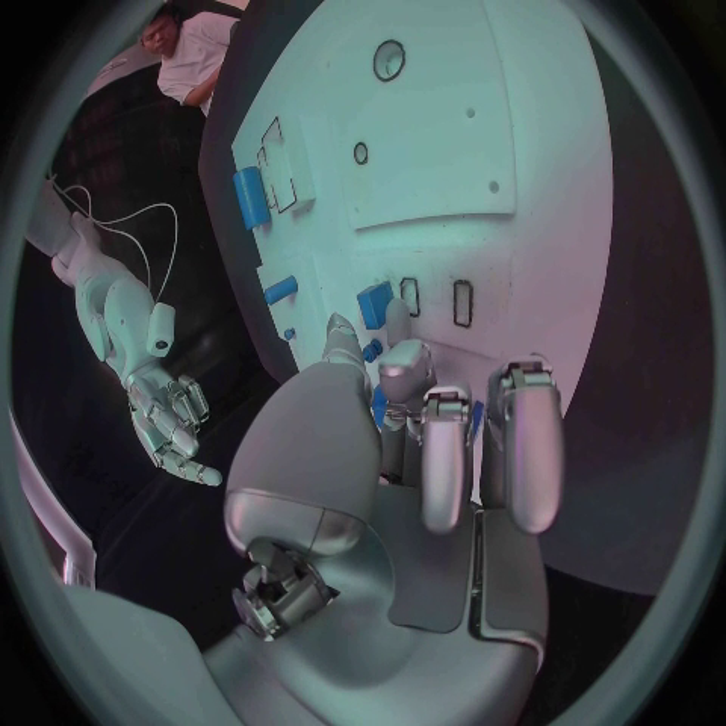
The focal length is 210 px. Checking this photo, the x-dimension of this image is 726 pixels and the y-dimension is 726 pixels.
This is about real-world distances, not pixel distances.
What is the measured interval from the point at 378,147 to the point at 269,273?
227 millimetres

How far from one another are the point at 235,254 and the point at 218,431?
30.10 inches

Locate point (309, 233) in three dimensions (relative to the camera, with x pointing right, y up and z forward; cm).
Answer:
(-6.0, 10.6, 19.2)

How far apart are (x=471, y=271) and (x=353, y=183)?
9.5cm

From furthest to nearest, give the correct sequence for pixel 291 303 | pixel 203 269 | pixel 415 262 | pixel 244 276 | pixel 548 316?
1. pixel 203 269
2. pixel 244 276
3. pixel 291 303
4. pixel 415 262
5. pixel 548 316

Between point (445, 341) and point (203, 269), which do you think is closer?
point (445, 341)

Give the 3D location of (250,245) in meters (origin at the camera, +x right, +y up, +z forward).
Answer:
(-0.209, 0.167, 0.310)

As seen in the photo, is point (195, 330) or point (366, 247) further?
point (195, 330)

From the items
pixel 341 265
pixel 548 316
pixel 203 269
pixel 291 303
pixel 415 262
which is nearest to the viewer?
pixel 548 316

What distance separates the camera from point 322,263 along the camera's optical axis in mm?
198

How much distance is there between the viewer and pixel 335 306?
0.22 meters

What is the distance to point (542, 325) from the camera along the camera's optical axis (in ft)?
0.31

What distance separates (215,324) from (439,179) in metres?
1.04

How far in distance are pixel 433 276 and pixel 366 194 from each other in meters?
0.07

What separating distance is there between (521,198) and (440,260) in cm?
5.5

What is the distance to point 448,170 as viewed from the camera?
0.281 feet

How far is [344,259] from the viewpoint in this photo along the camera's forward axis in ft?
0.57

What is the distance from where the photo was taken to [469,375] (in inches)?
5.64

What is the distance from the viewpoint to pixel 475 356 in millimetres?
133

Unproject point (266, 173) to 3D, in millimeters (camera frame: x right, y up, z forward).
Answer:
(-112, 169, 176)

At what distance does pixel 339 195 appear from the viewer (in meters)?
0.15

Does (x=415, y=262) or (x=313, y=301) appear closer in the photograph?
(x=415, y=262)

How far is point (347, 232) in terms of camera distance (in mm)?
160
